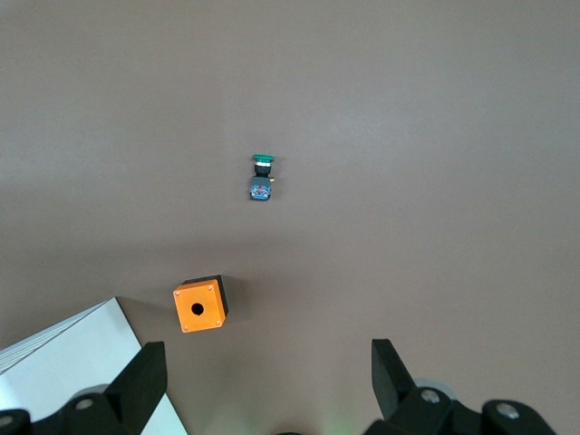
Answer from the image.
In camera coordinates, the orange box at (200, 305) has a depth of 61.9 centimeters.
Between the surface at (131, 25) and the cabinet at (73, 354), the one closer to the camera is the cabinet at (73, 354).
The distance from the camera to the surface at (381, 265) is 65.2 centimeters.
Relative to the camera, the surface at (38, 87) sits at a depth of 62.5 centimeters.
